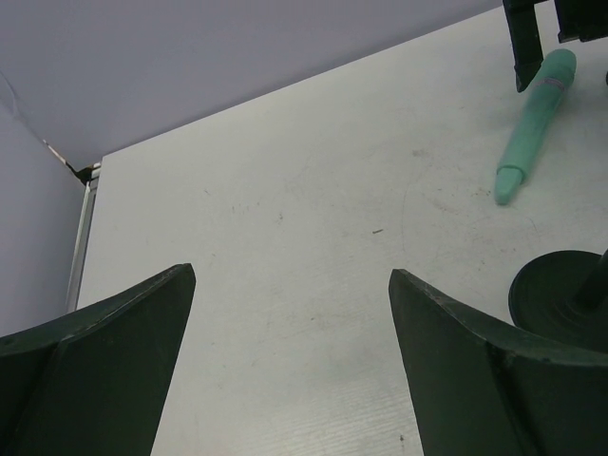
<question>Which of these two is further from the camera: the spot at pixel [86, 88], the spot at pixel [323, 207]?</question>
<answer>the spot at pixel [86, 88]</answer>
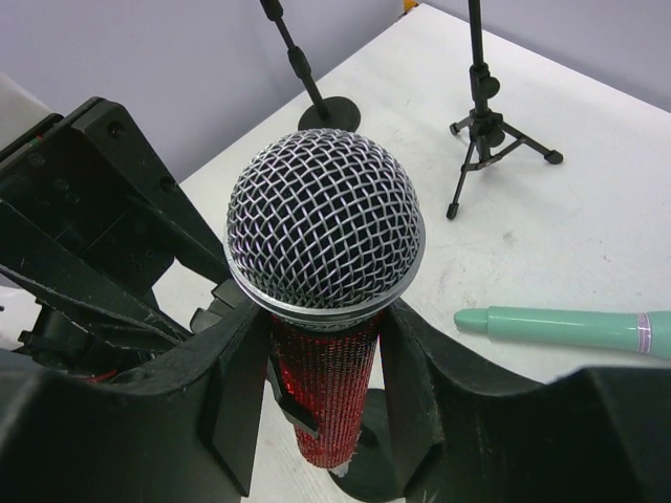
<question>Which of these two is further from the camera: the spot at pixel [588, 363], the spot at pixel [200, 433]?</question>
<answer>the spot at pixel [588, 363]</answer>
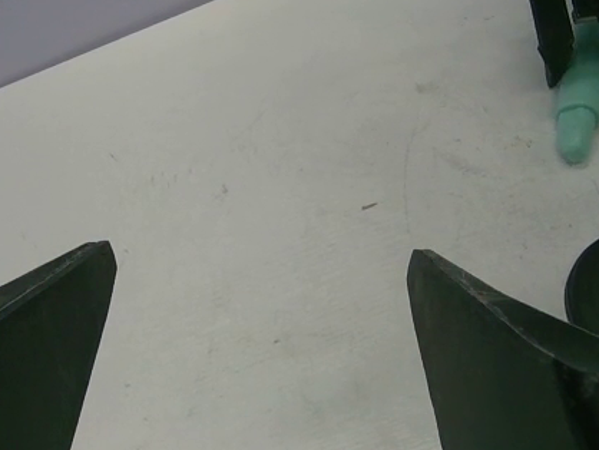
<question>Which of these two is further from the camera: the spot at pixel [36, 148], the spot at pixel [585, 199]?</question>
<answer>the spot at pixel [36, 148]</answer>
